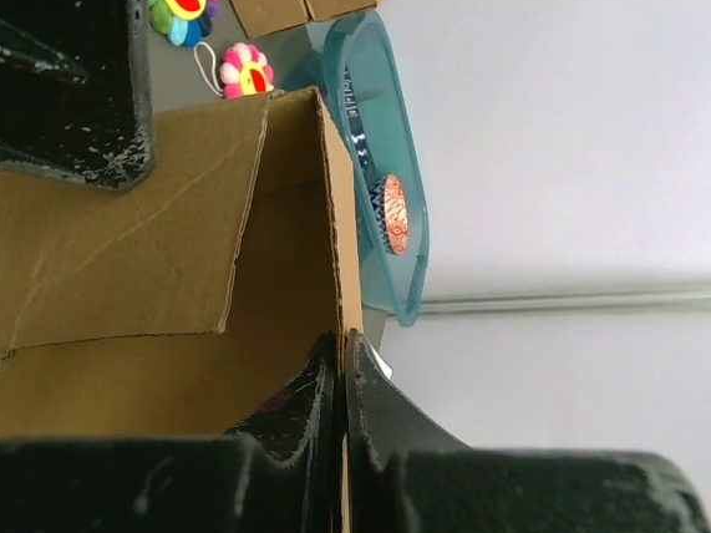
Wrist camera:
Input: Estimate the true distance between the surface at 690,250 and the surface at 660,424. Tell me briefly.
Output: Roughly 26.9cm in a straight line.
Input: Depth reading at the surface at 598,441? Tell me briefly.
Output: I'd say 62.6cm.
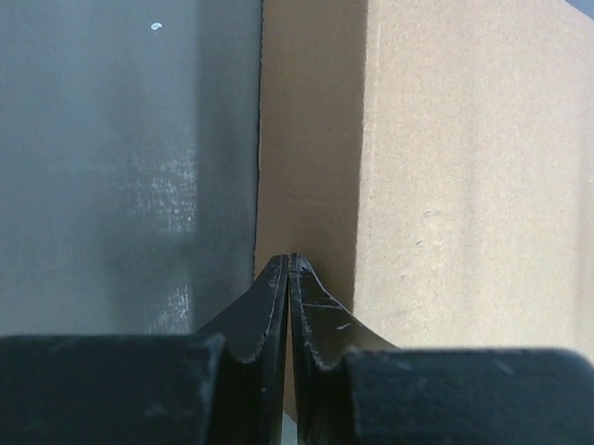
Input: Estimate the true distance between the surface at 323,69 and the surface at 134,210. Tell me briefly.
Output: Roughly 8.3cm in a straight line.
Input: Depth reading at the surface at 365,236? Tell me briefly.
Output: I'd say 13.8cm.
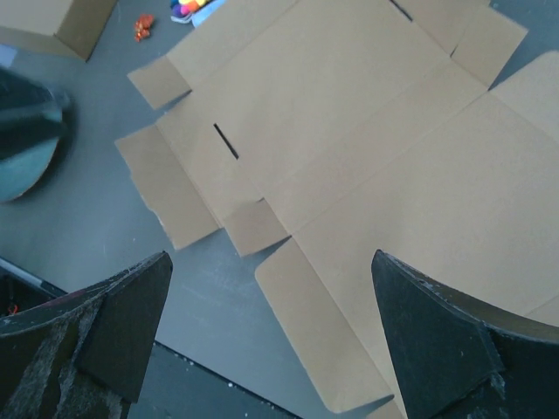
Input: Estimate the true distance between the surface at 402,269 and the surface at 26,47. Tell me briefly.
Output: Roughly 78.7cm in a straight line.
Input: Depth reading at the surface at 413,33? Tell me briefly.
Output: I'd say 39.0cm.
